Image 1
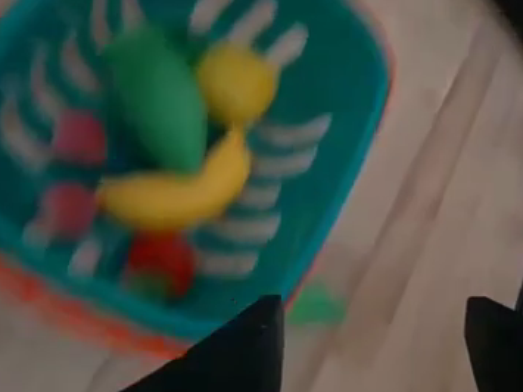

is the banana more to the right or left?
left
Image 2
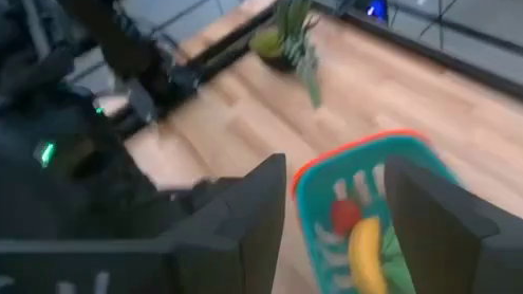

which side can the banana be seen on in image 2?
right
